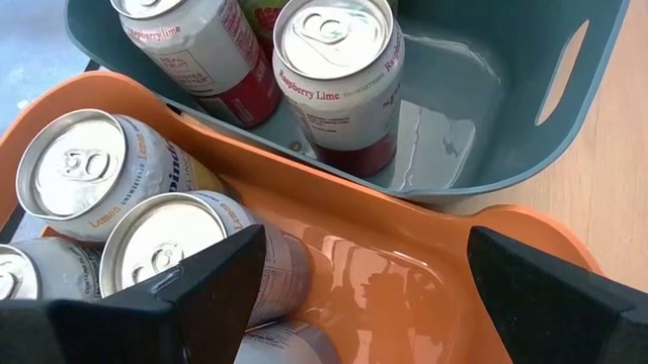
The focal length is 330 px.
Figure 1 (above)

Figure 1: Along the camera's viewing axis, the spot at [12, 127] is 0.163 metres out.
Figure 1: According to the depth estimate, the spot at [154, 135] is 0.162 metres from the camera.
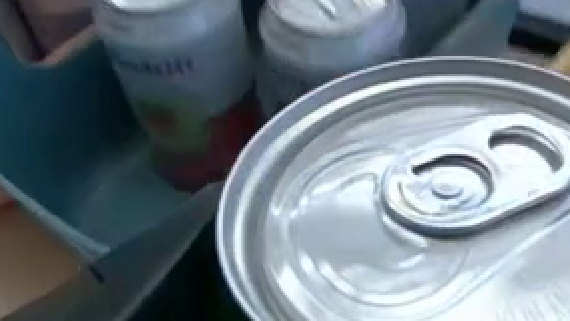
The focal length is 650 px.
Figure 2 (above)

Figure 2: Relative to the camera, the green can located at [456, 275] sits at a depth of 0.076 metres.
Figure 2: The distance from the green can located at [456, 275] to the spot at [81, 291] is 0.041 metres.
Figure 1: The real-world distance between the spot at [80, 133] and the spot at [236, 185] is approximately 0.116 metres.
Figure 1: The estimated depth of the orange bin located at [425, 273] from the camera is 0.224 metres.
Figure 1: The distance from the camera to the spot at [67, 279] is 0.140 metres.
